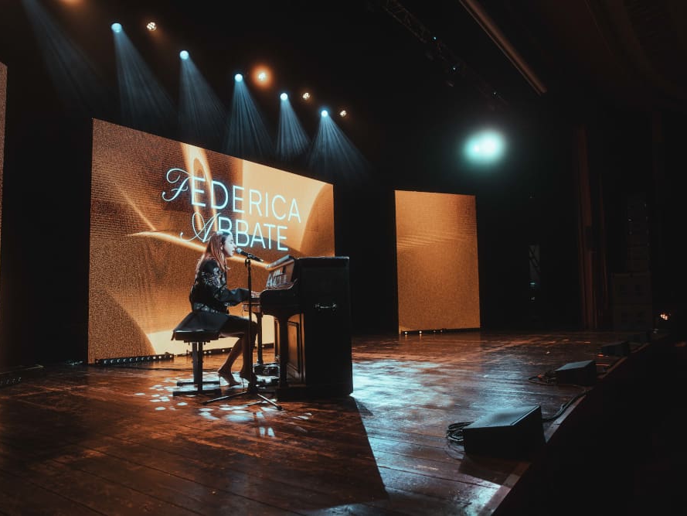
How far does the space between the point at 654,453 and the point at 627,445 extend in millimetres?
253

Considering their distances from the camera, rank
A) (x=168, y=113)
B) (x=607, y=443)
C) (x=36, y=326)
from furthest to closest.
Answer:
(x=168, y=113)
(x=36, y=326)
(x=607, y=443)

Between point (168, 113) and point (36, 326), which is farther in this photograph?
point (168, 113)

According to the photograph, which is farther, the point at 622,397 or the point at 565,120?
the point at 565,120

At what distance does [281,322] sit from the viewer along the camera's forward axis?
3.32 metres

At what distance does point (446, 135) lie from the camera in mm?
9363

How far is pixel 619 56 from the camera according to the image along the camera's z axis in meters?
6.39

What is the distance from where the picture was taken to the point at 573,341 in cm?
668

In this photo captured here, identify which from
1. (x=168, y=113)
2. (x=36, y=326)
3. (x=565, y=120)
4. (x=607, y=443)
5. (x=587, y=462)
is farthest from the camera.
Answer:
(x=565, y=120)

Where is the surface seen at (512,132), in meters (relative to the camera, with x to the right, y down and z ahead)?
(3.43, -2.54, 9.34)

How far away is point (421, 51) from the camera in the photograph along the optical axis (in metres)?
7.18

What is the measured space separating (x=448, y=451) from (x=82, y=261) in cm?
504

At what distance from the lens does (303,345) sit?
333 centimetres

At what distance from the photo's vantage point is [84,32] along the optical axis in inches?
215

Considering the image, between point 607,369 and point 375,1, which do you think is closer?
point 607,369

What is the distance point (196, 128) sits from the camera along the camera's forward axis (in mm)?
6779

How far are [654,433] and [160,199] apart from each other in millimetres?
6129

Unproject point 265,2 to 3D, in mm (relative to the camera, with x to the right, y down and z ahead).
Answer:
(-1049, -3429, 6209)

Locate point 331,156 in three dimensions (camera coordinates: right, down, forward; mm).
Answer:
(-233, -1915, 8728)

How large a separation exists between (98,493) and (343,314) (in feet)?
6.56

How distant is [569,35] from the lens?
6.04m

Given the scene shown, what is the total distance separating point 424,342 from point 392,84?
4.44 m

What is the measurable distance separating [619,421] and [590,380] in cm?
106
